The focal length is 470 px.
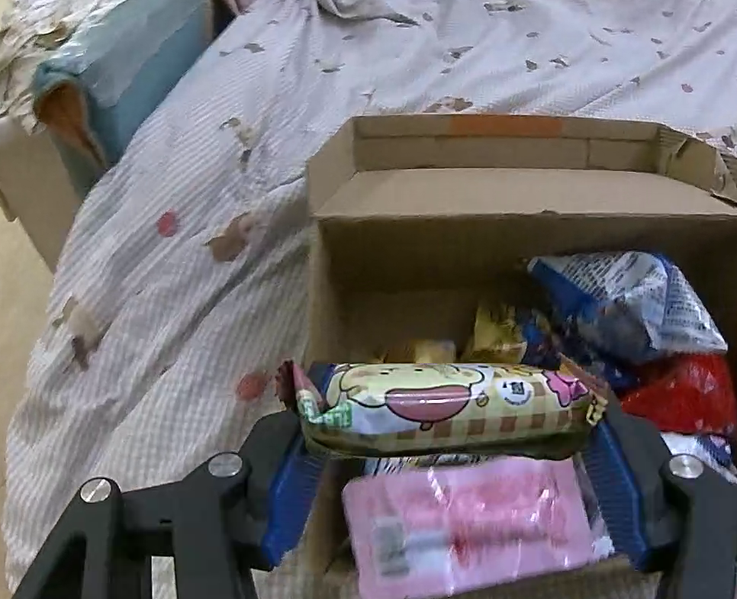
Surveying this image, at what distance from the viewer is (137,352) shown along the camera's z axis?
1.154 ft

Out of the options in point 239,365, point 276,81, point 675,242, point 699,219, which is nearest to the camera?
point 699,219

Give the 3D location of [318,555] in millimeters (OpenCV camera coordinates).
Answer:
(-27, 116, 191)

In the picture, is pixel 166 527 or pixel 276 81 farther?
pixel 276 81

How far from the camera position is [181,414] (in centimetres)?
31.7

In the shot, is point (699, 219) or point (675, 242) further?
point (675, 242)

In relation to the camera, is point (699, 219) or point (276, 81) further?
point (276, 81)

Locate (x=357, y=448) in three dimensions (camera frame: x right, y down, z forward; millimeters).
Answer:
(-3, 30, 91)

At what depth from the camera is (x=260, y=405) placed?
1.060 feet

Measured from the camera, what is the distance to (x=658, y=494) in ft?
0.219

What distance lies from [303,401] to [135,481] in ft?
0.904

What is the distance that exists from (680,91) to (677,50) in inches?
7.09

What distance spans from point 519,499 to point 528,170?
27.4 cm

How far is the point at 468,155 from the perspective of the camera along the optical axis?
386 millimetres

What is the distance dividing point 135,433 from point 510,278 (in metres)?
0.293

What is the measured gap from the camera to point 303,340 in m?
0.354

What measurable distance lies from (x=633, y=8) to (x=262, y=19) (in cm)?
84.2

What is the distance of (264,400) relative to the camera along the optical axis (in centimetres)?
32.5

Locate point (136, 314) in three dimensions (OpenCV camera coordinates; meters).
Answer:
(-0.198, 0.017, 0.364)

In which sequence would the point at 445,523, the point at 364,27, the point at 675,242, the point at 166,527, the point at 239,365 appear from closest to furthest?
the point at 166,527
the point at 445,523
the point at 675,242
the point at 239,365
the point at 364,27

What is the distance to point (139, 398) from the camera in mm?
331

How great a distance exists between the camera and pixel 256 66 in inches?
22.10

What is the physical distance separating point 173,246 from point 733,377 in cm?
46.0
